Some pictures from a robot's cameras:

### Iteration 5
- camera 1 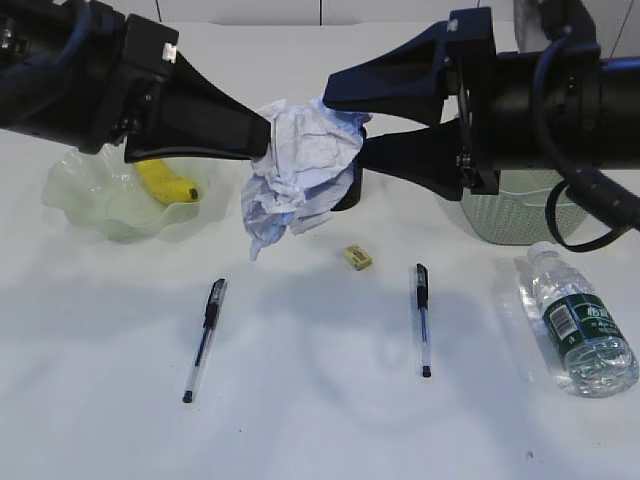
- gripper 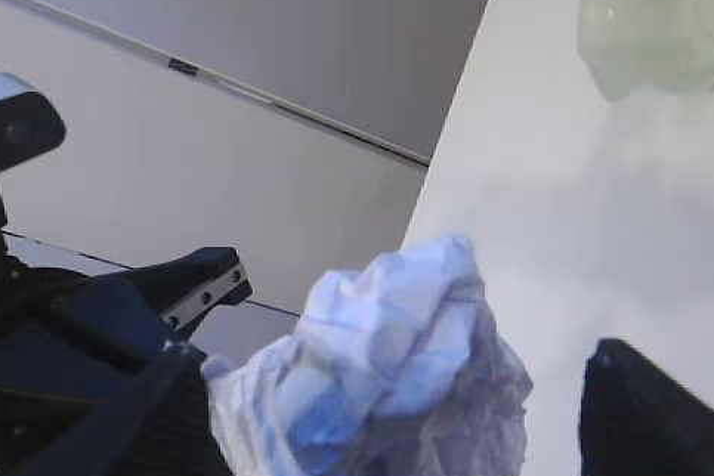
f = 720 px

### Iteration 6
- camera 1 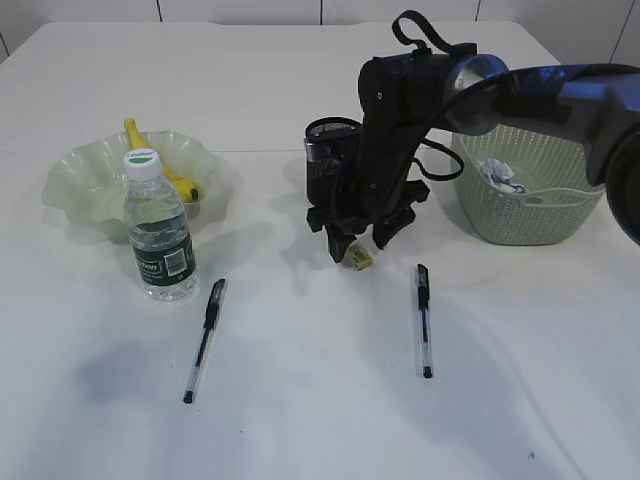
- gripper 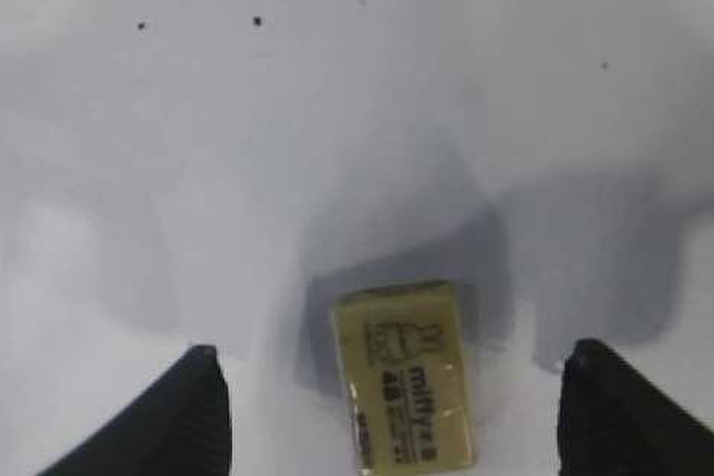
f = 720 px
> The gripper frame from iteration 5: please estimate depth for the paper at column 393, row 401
5 inches
